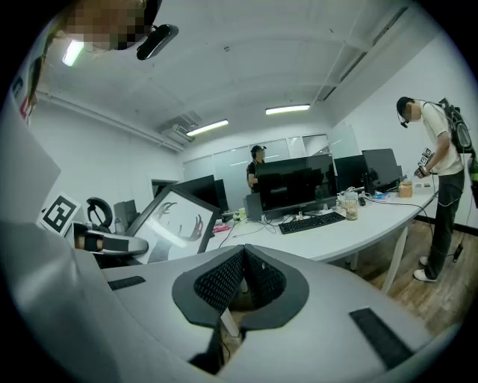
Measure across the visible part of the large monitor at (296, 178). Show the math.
Real size ≈ 33.7 cm
Endpoints: (293, 158), (300, 205)
Apparent size = √((300 - 293)² + (205 - 158)²) = 48 px
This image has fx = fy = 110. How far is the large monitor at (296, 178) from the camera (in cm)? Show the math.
Distance = focal length · real size / apparent size = 110 · 33.7 / 48 = 77.2 cm
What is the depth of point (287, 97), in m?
2.590
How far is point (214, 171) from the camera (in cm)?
338.9
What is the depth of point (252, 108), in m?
3.061
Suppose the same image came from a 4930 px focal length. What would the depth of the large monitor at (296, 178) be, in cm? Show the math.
Distance = focal length · real size / apparent size = 4930 · 33.7 / 48 = 3461.3 cm
